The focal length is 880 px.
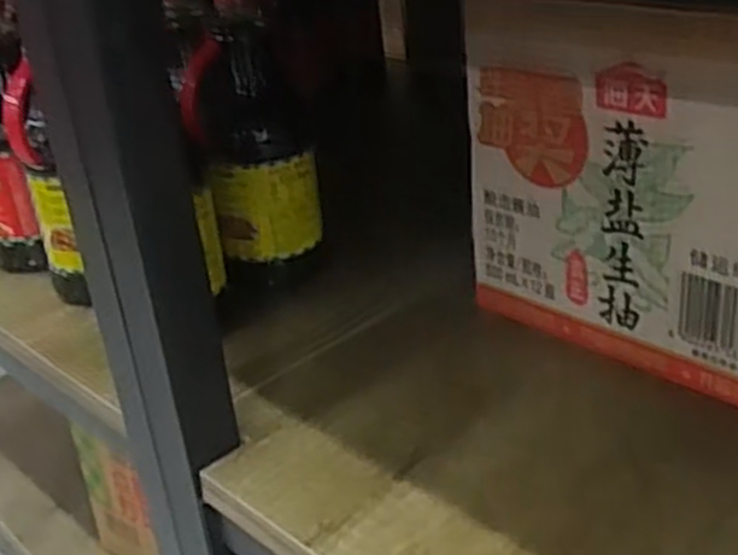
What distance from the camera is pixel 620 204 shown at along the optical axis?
577 millimetres

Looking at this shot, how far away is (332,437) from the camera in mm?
577

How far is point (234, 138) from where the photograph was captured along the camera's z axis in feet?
2.32

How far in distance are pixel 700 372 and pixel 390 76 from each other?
34.12 inches

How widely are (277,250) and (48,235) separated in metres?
0.20

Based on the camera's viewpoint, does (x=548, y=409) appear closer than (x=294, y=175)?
Yes

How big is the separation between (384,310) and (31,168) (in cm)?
30.6

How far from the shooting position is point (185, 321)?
519mm

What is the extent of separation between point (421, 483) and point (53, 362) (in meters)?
0.33

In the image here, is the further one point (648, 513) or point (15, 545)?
point (15, 545)

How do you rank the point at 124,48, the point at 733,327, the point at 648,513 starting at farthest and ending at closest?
1. the point at 733,327
2. the point at 648,513
3. the point at 124,48

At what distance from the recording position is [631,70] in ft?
1.73

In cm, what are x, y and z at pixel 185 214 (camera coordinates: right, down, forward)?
(-10.3, -3.6, 49.3)

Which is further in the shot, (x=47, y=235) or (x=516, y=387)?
(x=47, y=235)

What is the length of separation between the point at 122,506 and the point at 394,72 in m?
0.76

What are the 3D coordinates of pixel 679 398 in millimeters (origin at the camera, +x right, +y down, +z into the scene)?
(208, 81, 584)

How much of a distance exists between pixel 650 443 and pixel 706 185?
0.16 m

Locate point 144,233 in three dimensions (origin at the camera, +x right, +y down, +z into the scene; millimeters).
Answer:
(-123, -24, 481)

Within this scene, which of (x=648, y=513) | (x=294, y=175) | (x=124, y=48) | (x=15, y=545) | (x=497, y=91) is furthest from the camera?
(x=15, y=545)

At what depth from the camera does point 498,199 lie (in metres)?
0.66

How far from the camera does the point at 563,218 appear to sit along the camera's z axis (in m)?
0.62

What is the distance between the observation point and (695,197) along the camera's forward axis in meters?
0.53

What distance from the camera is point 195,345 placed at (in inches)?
20.82
